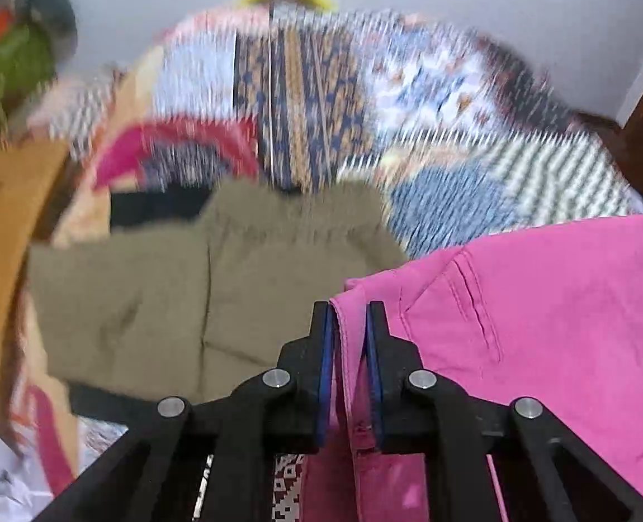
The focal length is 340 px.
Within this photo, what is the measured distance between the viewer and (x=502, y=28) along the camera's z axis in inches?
42.40

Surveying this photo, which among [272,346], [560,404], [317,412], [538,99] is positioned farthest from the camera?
[538,99]

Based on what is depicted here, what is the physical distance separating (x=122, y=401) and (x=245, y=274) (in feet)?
0.50

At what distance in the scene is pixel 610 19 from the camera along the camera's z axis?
0.92m

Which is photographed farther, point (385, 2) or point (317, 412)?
point (385, 2)

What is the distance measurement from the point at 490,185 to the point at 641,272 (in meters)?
0.19

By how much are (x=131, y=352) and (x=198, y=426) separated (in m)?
0.21

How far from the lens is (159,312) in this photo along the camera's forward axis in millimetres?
263

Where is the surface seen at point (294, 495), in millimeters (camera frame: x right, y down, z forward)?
(-21, 158, 191)

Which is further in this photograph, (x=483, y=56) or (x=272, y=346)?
(x=483, y=56)

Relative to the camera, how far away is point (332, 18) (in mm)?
478

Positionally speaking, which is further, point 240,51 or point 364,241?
point 240,51

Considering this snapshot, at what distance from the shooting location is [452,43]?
1.481ft

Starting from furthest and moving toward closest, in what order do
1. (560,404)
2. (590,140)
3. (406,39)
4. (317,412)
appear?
(406,39) > (590,140) > (560,404) > (317,412)

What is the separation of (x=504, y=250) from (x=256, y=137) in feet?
1.14

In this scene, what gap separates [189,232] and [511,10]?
5.037ft

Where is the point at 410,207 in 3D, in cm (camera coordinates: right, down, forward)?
(8.7, -5.2, 32.6)

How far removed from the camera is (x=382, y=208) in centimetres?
29.9

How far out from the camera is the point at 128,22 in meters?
0.91

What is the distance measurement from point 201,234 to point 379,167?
208mm

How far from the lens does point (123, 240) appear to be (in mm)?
291

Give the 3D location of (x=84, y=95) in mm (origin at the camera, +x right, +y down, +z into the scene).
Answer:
(-525, -335, 547)

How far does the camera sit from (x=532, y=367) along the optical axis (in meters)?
0.12
